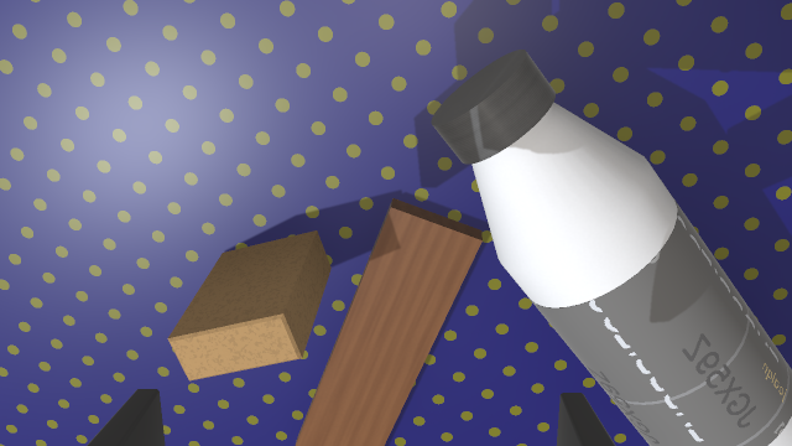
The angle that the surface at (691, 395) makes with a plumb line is 88°.
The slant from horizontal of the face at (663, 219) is 54°.
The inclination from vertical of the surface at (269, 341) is 90°.
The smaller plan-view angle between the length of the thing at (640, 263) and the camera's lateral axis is 51°.
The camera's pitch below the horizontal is 64°.
